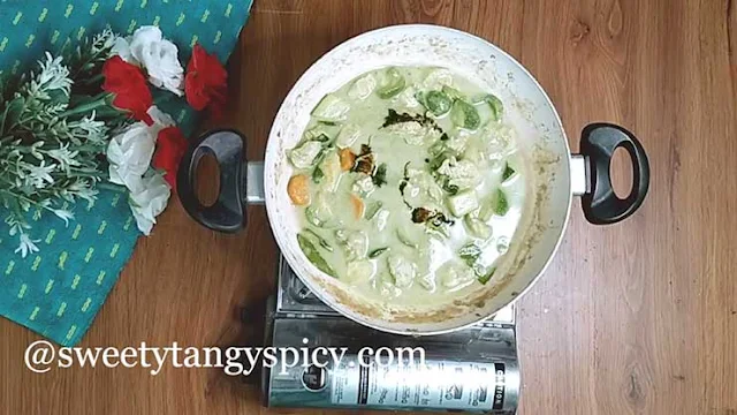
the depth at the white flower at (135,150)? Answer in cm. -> In camera coordinates, the white flower at (135,150) has a depth of 144.0 cm.
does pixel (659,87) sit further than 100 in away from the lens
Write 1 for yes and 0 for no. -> 0
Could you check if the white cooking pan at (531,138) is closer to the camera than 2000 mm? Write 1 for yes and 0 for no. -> 1
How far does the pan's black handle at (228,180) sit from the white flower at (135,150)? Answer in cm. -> The 3D distance between the white flower at (135,150) and the pan's black handle at (228,180) comes to 15.7 cm.
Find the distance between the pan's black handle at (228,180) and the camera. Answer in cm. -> The pan's black handle at (228,180) is at a depth of 132.6 cm.
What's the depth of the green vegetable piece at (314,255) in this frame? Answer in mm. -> The green vegetable piece at (314,255) lies at roughly 1389 mm from the camera.
